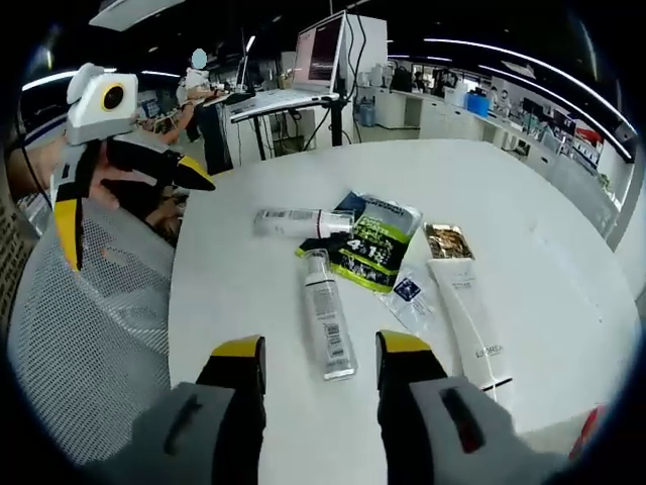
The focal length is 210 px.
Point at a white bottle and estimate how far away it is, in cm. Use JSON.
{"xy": [330, 338], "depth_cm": 14.3}
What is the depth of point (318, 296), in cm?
17.1
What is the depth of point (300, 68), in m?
0.532
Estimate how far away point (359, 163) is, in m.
0.423
